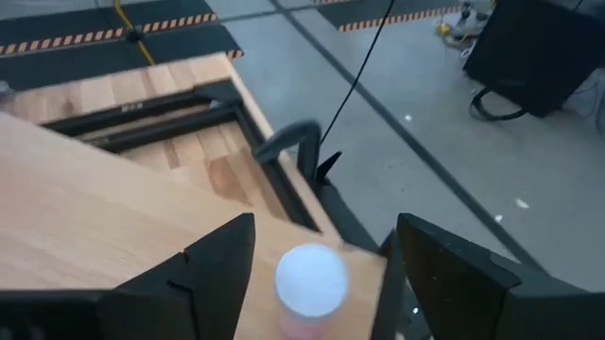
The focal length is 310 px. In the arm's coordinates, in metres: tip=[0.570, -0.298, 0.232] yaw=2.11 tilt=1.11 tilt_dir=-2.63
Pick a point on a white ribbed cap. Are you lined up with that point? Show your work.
White ribbed cap: at (312, 275)
Going straight down, the gripper lands at: (325, 240)
Offset right in the picture ≈ -0.006 m
Offset up in the picture ≈ -0.014 m
Picture right, in the arm's axes = (cos(yaw), sin(yaw)) = (cos(2.11), sin(2.11)) = (-0.513, 0.858)
Picture up, in the arm's axes = (-sin(yaw), cos(yaw)) = (-0.858, -0.513)
Move = offset right × picture right + offset up × picture up = -0.006 × (-0.513, 0.858) + (-0.014) × (-0.858, -0.513) = (0.015, 0.002) m
Target = tip + move = (0.570, -0.298) + (0.015, 0.002) = (0.585, -0.296) m
Distance to move = √(0.015² + 0.002²) = 0.015 m
Lined up (within 0.02 m)? 0.015 < 0.02, so yes
